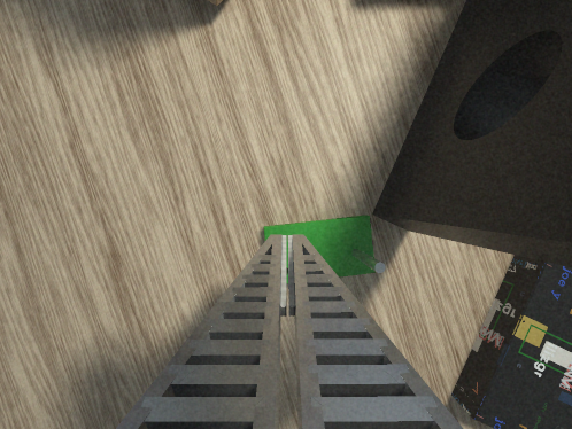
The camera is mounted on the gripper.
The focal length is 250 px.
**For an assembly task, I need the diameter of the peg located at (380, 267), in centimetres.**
Roughly 0.6 centimetres.

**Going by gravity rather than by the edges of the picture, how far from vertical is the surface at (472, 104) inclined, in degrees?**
Roughly 78°.

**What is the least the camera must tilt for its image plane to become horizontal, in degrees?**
Roughly 5°.

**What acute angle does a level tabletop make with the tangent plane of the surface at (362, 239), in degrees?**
Roughly 0°.

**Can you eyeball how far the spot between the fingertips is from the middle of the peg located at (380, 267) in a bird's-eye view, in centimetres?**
Roughly 5.2 centimetres.

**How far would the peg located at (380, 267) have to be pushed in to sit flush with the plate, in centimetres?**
Roughly 3.6 centimetres.

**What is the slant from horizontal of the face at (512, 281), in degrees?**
Roughly 90°.

